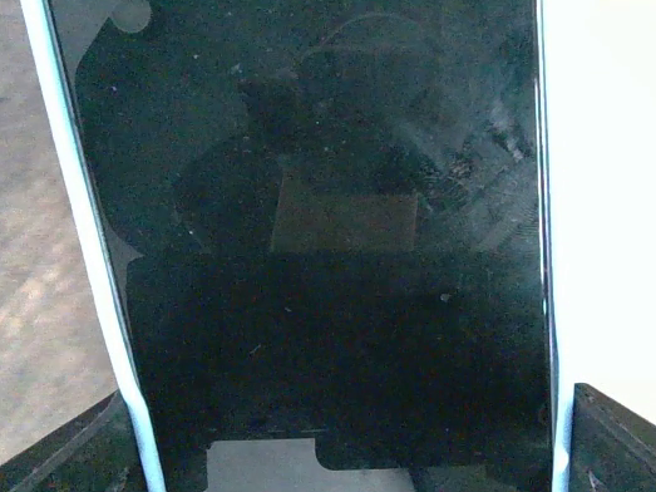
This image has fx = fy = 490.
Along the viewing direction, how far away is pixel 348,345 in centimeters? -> approx. 8.3 cm
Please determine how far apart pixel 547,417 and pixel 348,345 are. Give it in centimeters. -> approx. 3.7 cm
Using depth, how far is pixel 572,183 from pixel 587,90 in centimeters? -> approx. 1.6 cm
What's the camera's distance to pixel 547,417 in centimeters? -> approx. 8.3 cm
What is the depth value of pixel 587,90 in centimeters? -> approx. 8.0 cm
